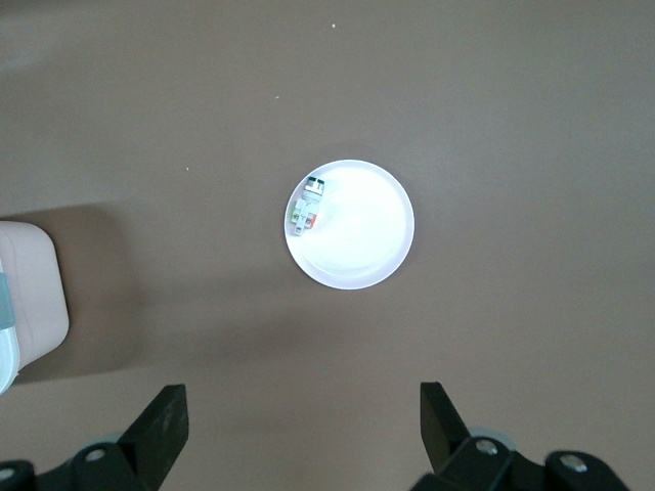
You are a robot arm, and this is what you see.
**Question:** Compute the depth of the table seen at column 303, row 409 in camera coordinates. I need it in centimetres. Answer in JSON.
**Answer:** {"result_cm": 60.5}

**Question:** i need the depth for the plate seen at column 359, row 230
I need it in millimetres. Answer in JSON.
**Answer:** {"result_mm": 580}

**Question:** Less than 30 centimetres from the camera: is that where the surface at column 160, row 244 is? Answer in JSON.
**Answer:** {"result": false}

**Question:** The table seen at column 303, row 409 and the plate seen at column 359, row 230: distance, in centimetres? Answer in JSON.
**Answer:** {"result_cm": 28.7}

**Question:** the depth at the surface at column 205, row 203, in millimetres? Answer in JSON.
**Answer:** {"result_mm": 585}

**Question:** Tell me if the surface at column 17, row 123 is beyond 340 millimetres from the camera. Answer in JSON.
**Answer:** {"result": true}

